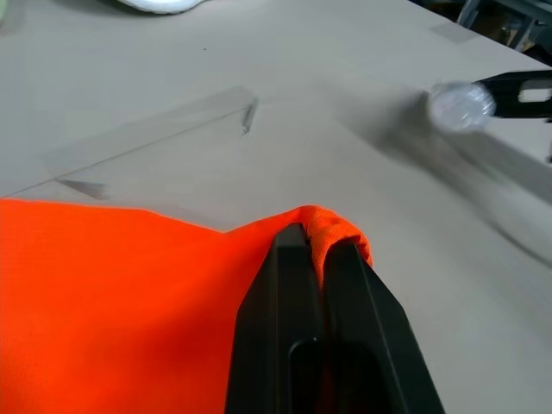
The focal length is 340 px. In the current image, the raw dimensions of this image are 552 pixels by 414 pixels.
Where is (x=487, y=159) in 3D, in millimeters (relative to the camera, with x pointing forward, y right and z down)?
(297, 187, -44)

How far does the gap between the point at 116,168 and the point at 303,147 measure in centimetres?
13.2

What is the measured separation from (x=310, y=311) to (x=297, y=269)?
0.034 ft

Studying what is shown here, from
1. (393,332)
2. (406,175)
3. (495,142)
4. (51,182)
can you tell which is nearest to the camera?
(393,332)

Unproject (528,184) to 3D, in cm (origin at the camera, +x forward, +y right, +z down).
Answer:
(28.3, 21.4, -2.1)

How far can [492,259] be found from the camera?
21.9cm

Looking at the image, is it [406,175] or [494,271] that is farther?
[406,175]

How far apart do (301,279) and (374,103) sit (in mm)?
300

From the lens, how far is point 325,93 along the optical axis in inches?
12.68

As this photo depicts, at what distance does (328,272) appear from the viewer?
0.07 metres

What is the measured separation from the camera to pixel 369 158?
0.876 feet

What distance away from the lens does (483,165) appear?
289 mm

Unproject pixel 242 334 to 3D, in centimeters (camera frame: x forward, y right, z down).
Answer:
(6.1, -0.6, 2.3)

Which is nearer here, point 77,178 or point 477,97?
point 77,178

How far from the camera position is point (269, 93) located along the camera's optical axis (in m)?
0.30

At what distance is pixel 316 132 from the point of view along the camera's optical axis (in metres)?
0.28

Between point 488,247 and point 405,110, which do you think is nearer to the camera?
point 488,247

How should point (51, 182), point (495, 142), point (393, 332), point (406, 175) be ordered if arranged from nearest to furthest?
point (393, 332) → point (51, 182) → point (406, 175) → point (495, 142)

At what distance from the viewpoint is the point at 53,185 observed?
194mm

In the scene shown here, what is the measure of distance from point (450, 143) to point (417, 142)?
34mm

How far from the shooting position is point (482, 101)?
26.6 cm

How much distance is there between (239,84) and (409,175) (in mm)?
166
